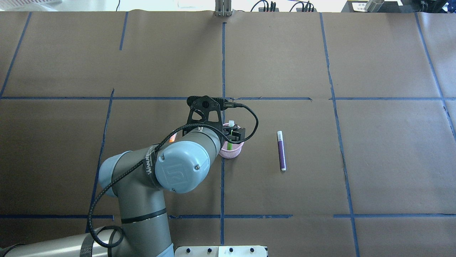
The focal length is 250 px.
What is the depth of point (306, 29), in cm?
101.4
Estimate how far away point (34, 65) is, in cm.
93.4
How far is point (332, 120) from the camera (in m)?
0.868
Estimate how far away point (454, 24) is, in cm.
102.6
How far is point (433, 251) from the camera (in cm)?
73.1
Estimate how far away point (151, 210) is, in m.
0.411
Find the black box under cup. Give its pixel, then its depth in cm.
(388, 6), 110.5 cm
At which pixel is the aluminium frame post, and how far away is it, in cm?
(223, 8), 99.2 cm
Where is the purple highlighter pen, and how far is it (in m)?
(280, 134), 0.852 m
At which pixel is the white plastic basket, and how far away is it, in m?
(7, 5), 1.142 m
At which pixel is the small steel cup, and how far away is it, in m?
(372, 6), 1.075 m
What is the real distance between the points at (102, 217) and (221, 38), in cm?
75.4
